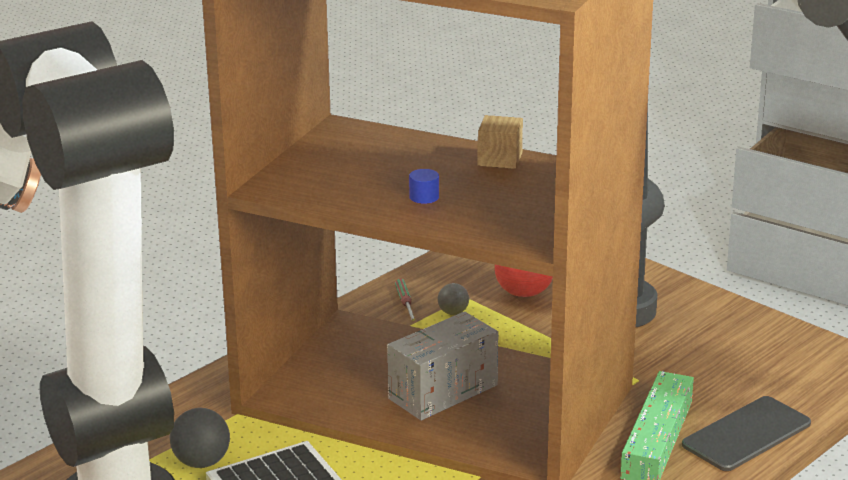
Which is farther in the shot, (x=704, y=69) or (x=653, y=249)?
(x=704, y=69)

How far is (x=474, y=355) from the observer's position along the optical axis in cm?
214.0

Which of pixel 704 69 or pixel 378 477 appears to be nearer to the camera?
pixel 378 477

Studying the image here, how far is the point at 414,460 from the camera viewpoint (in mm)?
2071

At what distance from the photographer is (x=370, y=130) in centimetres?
218.0

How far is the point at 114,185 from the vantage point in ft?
5.57

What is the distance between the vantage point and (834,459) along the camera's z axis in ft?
10.95

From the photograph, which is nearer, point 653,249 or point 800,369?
point 800,369

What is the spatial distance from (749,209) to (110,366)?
90.54 inches

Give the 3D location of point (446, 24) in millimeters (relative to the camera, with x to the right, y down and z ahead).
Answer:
(69, -658, 5387)

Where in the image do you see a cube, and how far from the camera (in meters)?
[500, 141], 2.066 meters

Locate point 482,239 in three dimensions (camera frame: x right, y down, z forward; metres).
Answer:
(0.064, -0.001, 1.922)

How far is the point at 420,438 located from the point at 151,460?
31.8cm

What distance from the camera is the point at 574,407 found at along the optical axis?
1992 mm

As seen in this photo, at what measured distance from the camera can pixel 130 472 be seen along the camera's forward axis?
1914 mm

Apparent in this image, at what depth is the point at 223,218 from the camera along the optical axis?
2.04 metres

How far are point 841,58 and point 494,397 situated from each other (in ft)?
5.78

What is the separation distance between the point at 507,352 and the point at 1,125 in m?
0.72
